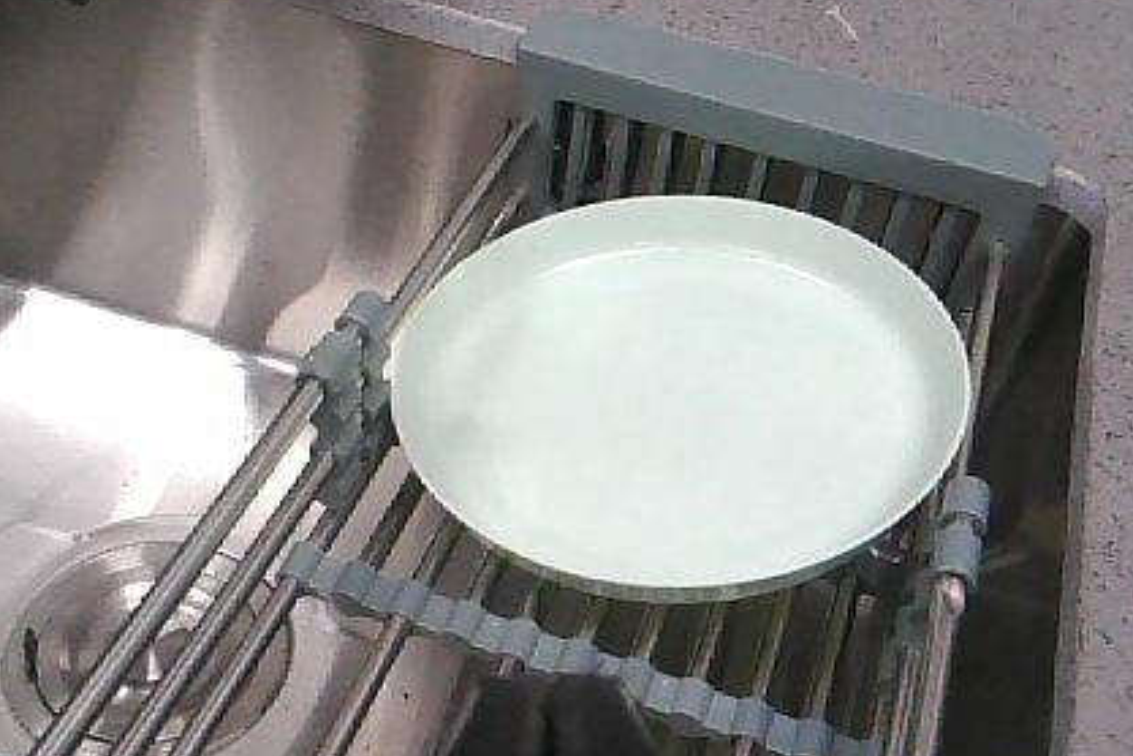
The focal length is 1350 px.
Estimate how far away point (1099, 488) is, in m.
0.34
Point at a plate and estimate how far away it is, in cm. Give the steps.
Position in the image: (672, 398)
Opposite edges: (392, 398), (968, 398)
Apparent size = 968 - 392 = 576 px
True size: about 17.0 cm
Depth = focal length * true size / apparent size = 1350 * 17.0 / 576 = 39.8 cm
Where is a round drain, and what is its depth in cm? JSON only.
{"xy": [55, 643], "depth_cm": 50.3}
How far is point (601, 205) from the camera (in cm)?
47.4
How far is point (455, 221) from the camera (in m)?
0.45
